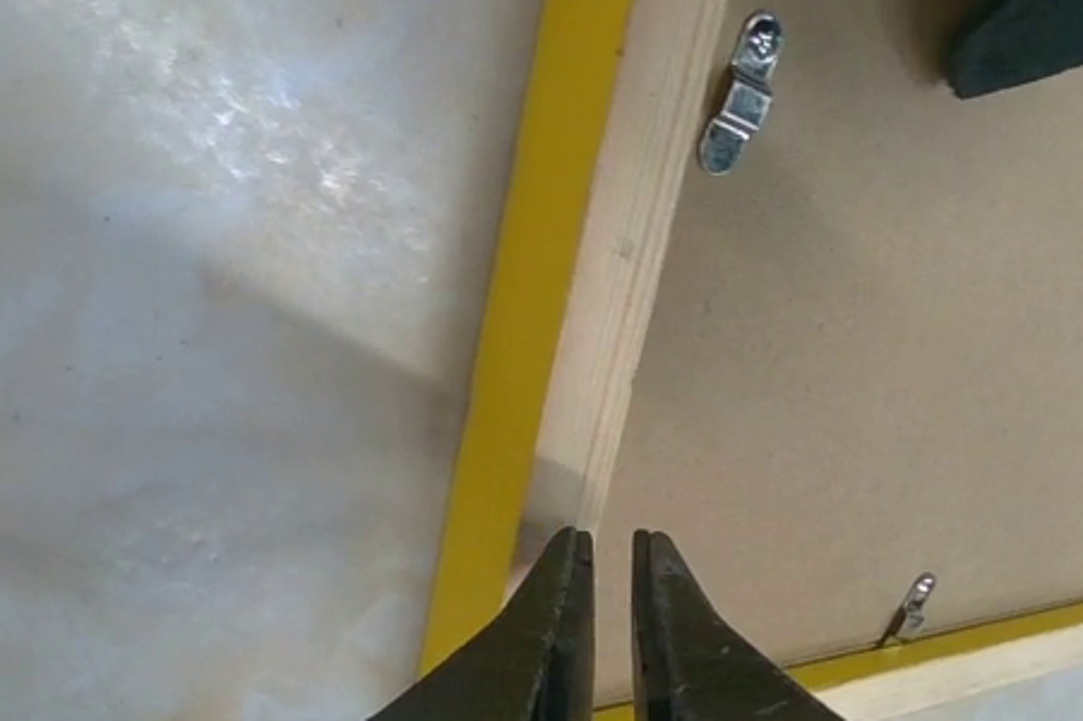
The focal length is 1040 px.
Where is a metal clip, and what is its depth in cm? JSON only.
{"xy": [748, 94], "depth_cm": 15.4}
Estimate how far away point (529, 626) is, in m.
0.105
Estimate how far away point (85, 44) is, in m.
0.114
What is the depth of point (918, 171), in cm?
18.2
